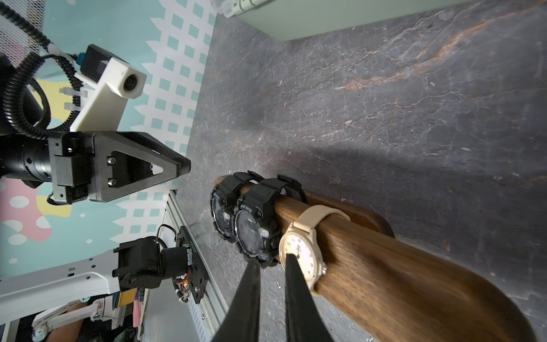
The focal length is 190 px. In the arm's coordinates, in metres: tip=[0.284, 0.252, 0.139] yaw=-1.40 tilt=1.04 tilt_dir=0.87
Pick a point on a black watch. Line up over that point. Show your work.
Black watch: pixel (225, 194)
Where the gripper would land: (315, 263)
Error right in the picture ~ -0.096 m
Error up in the picture ~ 0.047 m
Picture right, in the arm's axes = (cos(yaw), sin(yaw)) = (cos(-1.40), sin(-1.40)) = (0.170, -0.985)
Picture up, in the arm's axes = (-sin(yaw), cos(yaw)) = (0.985, 0.170)
Move = error right * picture right + error up * picture up = -0.096 * (0.170, -0.985) + 0.047 * (0.985, 0.170) = (0.030, 0.103) m
Goal = tip + move = (0.284, 0.252) + (0.030, 0.103) = (0.314, 0.355) m
Length of the move = sqrt(0.030**2 + 0.103**2) = 0.107 m
Lined up before the move (within 0.02 m)? 0.107 >= 0.02, so no
